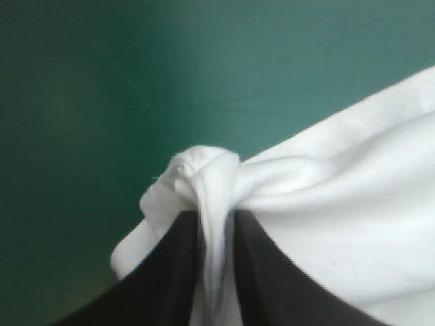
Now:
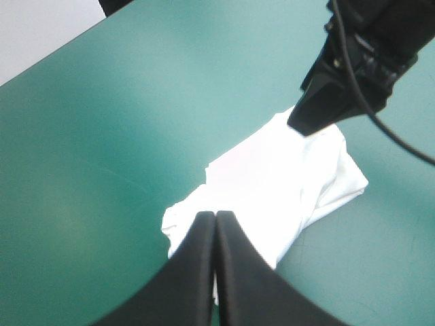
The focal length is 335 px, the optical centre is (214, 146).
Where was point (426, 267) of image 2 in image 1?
out of view
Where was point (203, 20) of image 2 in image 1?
out of view
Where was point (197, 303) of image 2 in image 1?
on the gripper
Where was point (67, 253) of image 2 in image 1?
out of view
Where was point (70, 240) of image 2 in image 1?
out of view
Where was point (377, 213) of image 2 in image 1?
out of view
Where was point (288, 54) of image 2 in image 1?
out of view
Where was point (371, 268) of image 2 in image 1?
out of view
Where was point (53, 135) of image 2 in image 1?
out of view
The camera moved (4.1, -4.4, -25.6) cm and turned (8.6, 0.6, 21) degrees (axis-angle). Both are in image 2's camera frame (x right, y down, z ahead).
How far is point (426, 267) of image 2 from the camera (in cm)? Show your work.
Match in image 1: out of view, so can't triangulate
Depth by eye ≈ 36.4 cm
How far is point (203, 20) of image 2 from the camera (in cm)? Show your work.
Match in image 1: out of view, so can't triangulate
Depth by eye ≈ 52.7 cm
